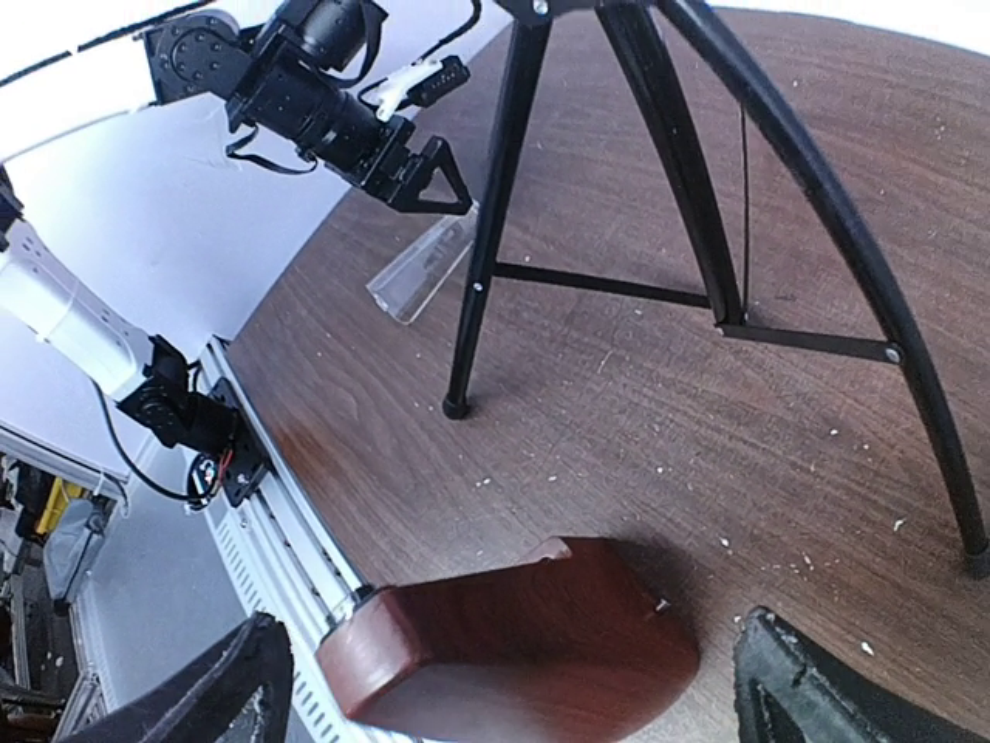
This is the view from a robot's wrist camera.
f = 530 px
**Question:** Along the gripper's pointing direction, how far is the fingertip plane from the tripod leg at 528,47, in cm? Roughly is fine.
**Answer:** 13 centimetres

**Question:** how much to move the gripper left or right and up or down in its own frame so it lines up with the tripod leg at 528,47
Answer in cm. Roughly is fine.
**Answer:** right by 1 centimetre, up by 12 centimetres

